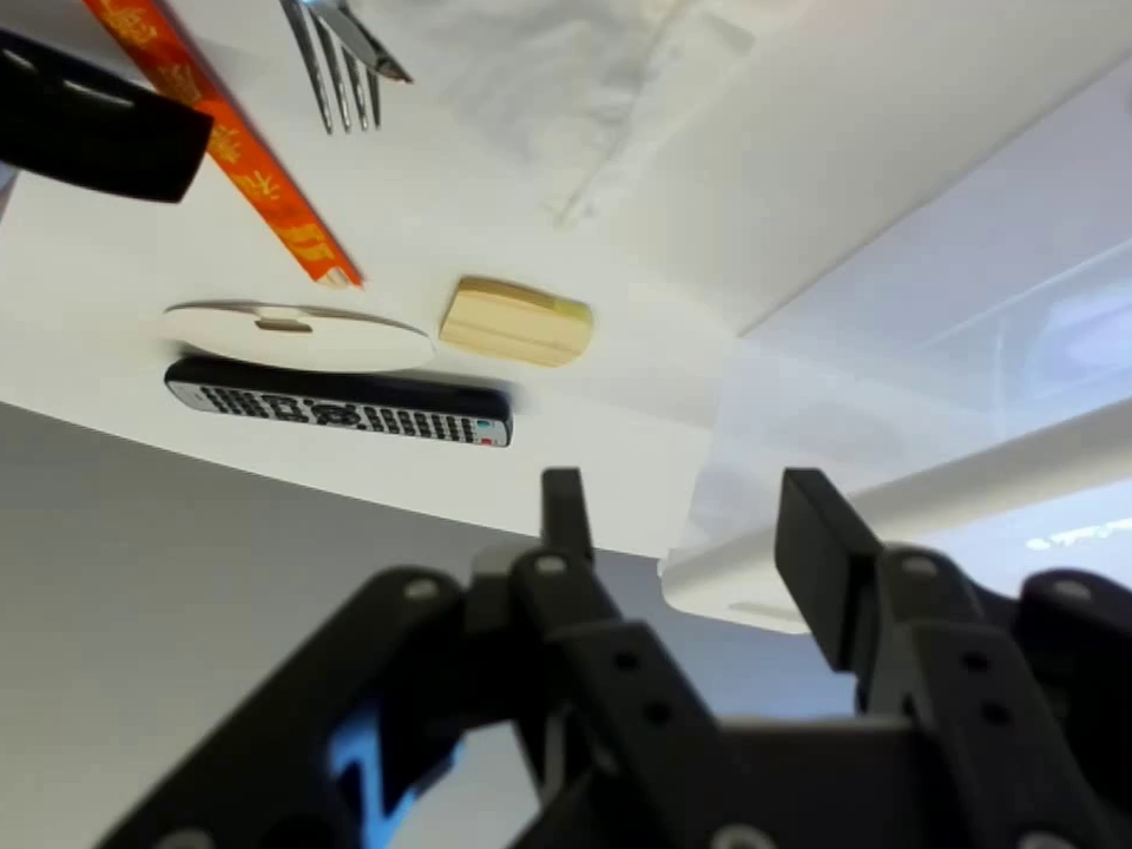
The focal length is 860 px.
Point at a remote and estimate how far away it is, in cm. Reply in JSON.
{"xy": [337, 407], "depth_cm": 49.6}
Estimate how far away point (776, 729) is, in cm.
9.6
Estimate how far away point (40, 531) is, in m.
0.894
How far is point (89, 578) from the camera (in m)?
0.914
